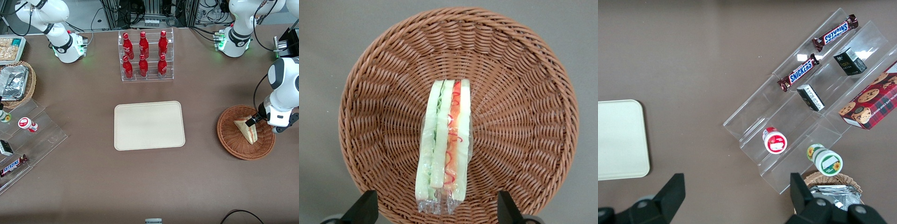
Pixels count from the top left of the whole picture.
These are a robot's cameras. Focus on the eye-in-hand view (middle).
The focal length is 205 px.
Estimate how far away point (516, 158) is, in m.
0.295
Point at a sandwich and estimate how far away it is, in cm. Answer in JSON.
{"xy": [444, 142], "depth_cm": 21.1}
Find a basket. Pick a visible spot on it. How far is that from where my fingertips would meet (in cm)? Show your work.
Where the fingertips would meet: pixel (439, 194), depth ≈ 16.3 cm
Basket: pixel (532, 131), depth ≈ 29.0 cm
Ahead = object depth - fingertip depth = 29.0 - 16.3 = 12.7 cm
Right of the fingertips ≈ 12.3 cm
Down from the fingertips ≈ -4.9 cm
Straight-line distance = √(ahead² + right² + down²) = √(12.7² + 12.3² + (-4.9)²) = 18.3 cm
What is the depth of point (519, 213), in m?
0.116
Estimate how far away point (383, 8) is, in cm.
27.4
